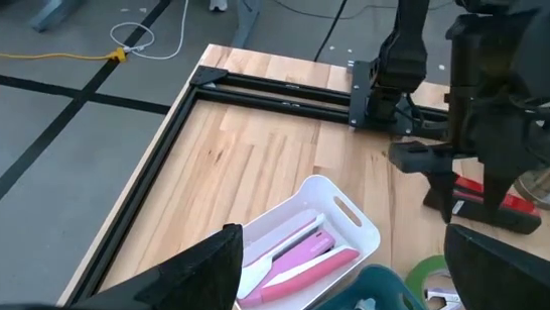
what's the in-plane offset to the white bin at (310, 251) from the tool tip's line
(in mm) Roughly is fine.
21 millimetres to the left and 185 millimetres down
left shift needed to align gripper with the pink stapler at (299, 268)? (yes/no)
yes
Based on the wrist camera, what up or down move of the end effector aligns it with the pink stapler at (299, 268)? (in mm) Roughly is fine.
197 millimetres down
What's the along-axis gap between the gripper tips and the white bin at (310, 251)? (in mm) Roughly is fine.
296 millimetres
